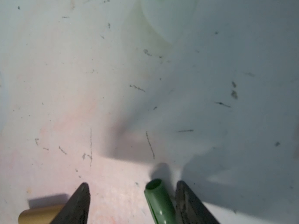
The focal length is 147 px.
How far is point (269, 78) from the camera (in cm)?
7.5
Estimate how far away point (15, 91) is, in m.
0.140
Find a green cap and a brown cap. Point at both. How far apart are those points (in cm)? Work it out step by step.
Green cap: at (159, 204), depth ≈ 9.6 cm
Brown cap: at (40, 218), depth ≈ 13.4 cm
Offset across the image ≈ 10.8 cm
Depth offset = 13.4 - 9.6 = 3.8 cm
Total distance = √(offset across the image² + depth offset²) = √(10.8² + 3.8²) = 11.4 cm
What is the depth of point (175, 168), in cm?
9.7
